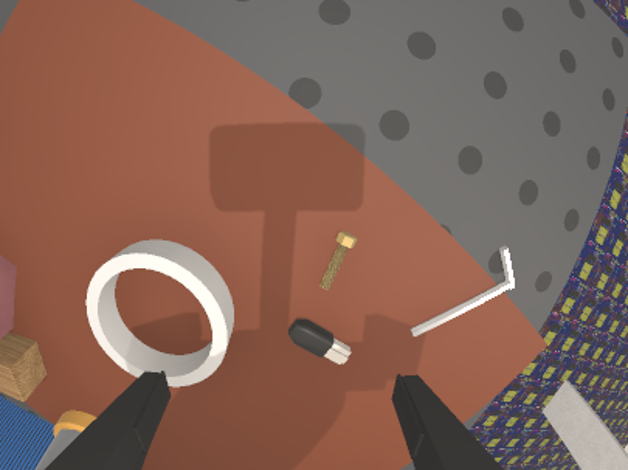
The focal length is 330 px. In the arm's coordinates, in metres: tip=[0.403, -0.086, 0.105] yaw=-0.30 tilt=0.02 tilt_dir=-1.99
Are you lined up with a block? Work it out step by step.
Block: at (8, 365)
Where the gripper would land: (285, 303)
Gap right in the picture ≈ -0.219 m
Gap up in the picture ≈ -0.044 m
Picture right, in the arm's axes = (cos(yaw), sin(yaw)) = (cos(-0.30), sin(-0.30)) = (0.955, -0.296)
Picture up, in the arm's axes = (-sin(yaw), cos(yaw)) = (0.296, 0.955)
Move = gap right · picture right + gap up · picture up = -0.219 · (0.955, -0.296) + (-0.044) · (0.296, 0.955) = (-0.222, 0.023) m
New position = tip + move = (0.403, -0.086) + (-0.222, 0.023) = (0.181, -0.063) m
Distance to move = √((-0.222)² + 0.023²) = 0.223 m
Lined up (within 0.02 m)? 0.223 ≥ 0.02, so no
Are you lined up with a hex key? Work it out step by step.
Hex key: at (475, 300)
Where the gripper would land: (285, 303)
Gap right in the picture ≈ 0.125 m
Gap up in the picture ≈ 0.003 m
Picture right, in the arm's axes = (cos(yaw), sin(yaw)) = (cos(-0.30), sin(-0.30)) = (0.955, -0.296)
Picture up, in the arm's axes = (-sin(yaw), cos(yaw)) = (0.296, 0.955)
Move = gap right · picture right + gap up · picture up = 0.125 · (0.955, -0.296) + 0.003 · (0.296, 0.955) = (0.120, -0.034) m
New position = tip + move = (0.403, -0.086) + (0.120, -0.034) = (0.523, -0.120) m
Distance to move = √(0.120² + (-0.034)²) = 0.125 m
Lined up (within 0.02 m)? 0.125 ≥ 0.02, so no
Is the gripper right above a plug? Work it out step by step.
Plug: at (318, 340)
Where the gripper would land: (285, 303)
Gap right in the picture ≈ 0.021 m
Gap up in the picture ≈ -0.018 m
Picture right, in the arm's axes = (cos(yaw), sin(yaw)) = (cos(-0.30), sin(-0.30)) = (0.955, -0.296)
Picture up, in the arm's axes = (-sin(yaw), cos(yaw)) = (0.296, 0.955)
Move = gap right · picture right + gap up · picture up = 0.021 · (0.955, -0.296) + (-0.018) · (0.296, 0.955) = (0.015, -0.023) m
New position = tip + move = (0.403, -0.086) + (0.015, -0.023) = (0.418, -0.109) m
Distance to move = √(0.015² + (-0.023)²) = 0.027 m
Lined up (within 0.02 m)? 0.027 ≥ 0.02, so no
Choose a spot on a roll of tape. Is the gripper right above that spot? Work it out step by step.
Roll of tape: at (131, 345)
Where the gripper would land: (285, 303)
Gap right in the picture ≈ -0.107 m
Gap up in the picture ≈ -0.030 m
Picture right, in the arm's axes = (cos(yaw), sin(yaw)) = (cos(-0.30), sin(-0.30)) = (0.955, -0.296)
Picture up, in the arm's axes = (-sin(yaw), cos(yaw)) = (0.296, 0.955)
Move = gap right · picture right + gap up · picture up = -0.107 · (0.955, -0.296) + (-0.030) · (0.296, 0.955) = (-0.111, 0.003) m
New position = tip + move = (0.403, -0.086) + (-0.111, 0.003) = (0.292, -0.083) m
Distance to move = √((-0.111)² + 0.003²) = 0.111 m
Lined up (within 0.02 m)? 0.111 ≥ 0.02, so no
